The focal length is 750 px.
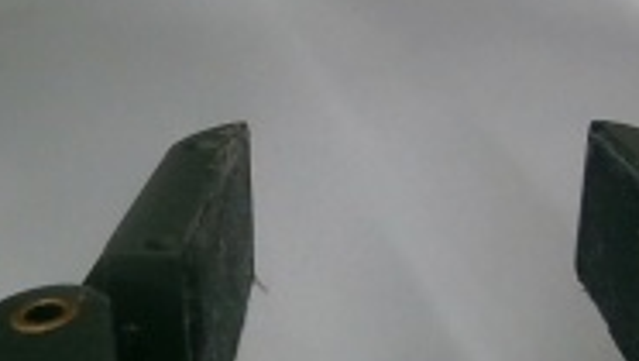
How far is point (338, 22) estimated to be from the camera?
0.243 m

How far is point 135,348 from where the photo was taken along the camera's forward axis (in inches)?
2.85

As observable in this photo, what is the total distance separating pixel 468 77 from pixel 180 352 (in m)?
0.163

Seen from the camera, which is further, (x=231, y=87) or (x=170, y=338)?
(x=231, y=87)

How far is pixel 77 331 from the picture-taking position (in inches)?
2.60

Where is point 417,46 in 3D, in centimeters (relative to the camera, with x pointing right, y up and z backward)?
(3.0, 4.2, -22.8)

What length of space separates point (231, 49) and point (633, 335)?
0.186m

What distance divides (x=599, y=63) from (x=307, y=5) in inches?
3.83

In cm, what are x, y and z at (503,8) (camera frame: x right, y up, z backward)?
(5.7, 5.4, -22.8)

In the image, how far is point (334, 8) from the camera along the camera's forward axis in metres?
0.246

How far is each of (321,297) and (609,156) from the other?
4.44 inches

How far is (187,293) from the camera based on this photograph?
2.84 inches

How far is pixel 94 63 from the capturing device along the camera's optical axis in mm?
262

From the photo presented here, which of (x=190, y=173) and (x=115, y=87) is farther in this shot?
(x=115, y=87)

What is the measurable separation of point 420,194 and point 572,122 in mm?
46

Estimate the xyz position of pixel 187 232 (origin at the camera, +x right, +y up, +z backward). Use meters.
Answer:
(-0.013, -0.005, -0.075)

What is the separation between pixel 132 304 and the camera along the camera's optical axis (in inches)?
2.82

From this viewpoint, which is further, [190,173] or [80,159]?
[80,159]

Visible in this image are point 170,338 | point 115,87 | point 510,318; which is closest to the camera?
point 170,338

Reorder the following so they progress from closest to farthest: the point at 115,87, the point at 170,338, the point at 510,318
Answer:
the point at 170,338 < the point at 510,318 < the point at 115,87

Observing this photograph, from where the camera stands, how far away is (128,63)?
0.844ft

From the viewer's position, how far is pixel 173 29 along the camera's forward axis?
261 mm
